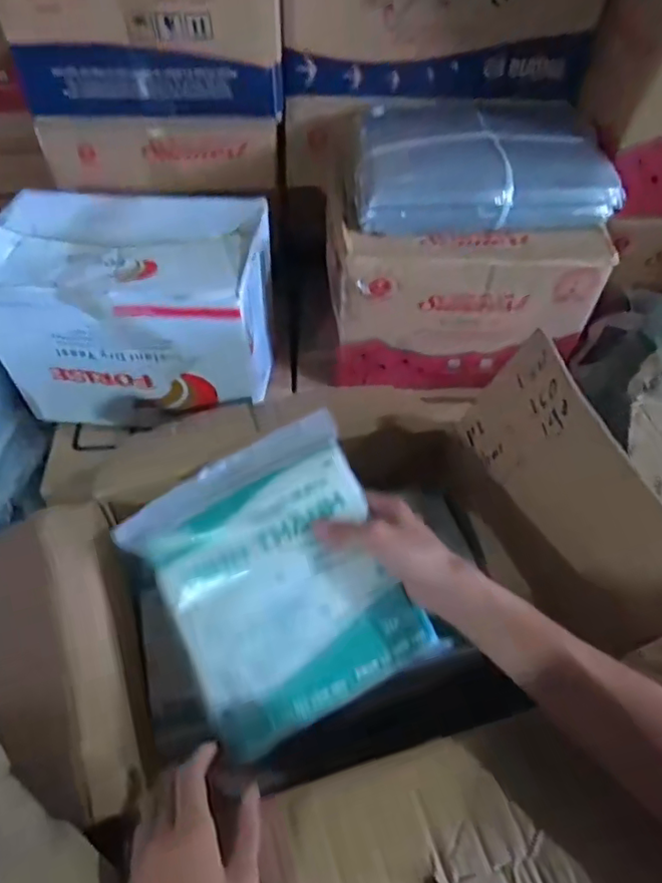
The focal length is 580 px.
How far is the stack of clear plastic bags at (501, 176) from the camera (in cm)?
77.8
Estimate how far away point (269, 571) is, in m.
0.50
